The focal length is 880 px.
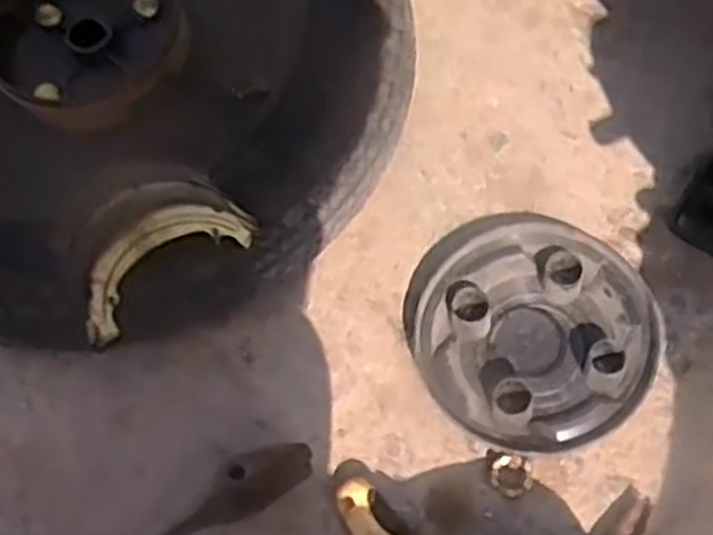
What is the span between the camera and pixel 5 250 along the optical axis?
64.4cm

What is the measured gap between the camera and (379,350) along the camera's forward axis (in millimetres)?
636

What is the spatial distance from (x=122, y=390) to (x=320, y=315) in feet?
0.475

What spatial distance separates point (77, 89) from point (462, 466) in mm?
396

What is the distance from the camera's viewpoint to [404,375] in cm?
62.5

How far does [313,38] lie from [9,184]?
0.226 metres

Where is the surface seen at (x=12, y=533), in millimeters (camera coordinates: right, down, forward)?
(-225, 182, 640)

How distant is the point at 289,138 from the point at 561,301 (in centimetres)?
21.6

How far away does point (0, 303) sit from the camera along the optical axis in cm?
63.2

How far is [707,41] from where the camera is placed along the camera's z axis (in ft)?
2.281

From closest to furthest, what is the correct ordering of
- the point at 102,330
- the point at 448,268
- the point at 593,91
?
the point at 102,330 < the point at 448,268 < the point at 593,91

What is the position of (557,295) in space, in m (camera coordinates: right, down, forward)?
(0.141, 0.019, 0.605)

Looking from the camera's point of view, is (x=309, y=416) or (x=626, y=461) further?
(x=309, y=416)

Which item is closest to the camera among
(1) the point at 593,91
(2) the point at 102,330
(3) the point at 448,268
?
(2) the point at 102,330

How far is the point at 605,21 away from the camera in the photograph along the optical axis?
71.9 centimetres

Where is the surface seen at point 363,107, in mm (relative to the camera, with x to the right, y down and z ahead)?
(9, -106, 628)

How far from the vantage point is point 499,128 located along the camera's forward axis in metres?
0.697

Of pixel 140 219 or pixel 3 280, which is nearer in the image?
pixel 140 219

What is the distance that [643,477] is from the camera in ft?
1.840

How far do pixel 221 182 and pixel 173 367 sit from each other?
0.462 ft

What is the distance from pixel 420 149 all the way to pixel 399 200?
4.6 centimetres

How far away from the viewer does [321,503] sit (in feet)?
1.945
